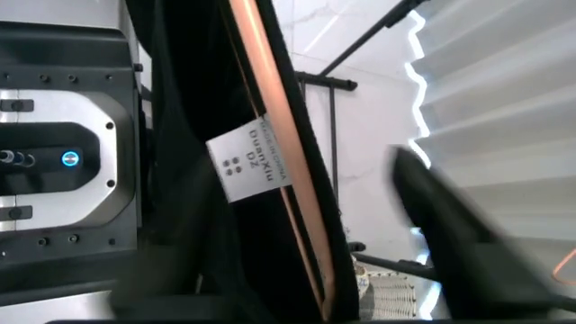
> I'd like the distance from the camera to point x=360, y=174.
A. 457cm
B. 864cm
C. 128cm
D. 242cm
C
> Estimate how far point x=129, y=148 lies from point x=352, y=193 in the physical scene.
A. 106cm
B. 53cm
C. 209cm
D. 27cm
A
> In this image, is point x=410, y=95 over 59cm away from the camera?
A. Yes
B. No
A
> In this picture, how far from the camera is point x=352, y=193?
A. 64cm
B. 246cm
C. 33cm
D. 125cm
D
> For this image, determine the depth of point x=567, y=127.
A. 188cm
B. 90cm
C. 43cm
B
> Which is closer to where the photo was taken from, point x=78, y=25 or point x=497, y=34?
A. point x=497, y=34
B. point x=78, y=25
B
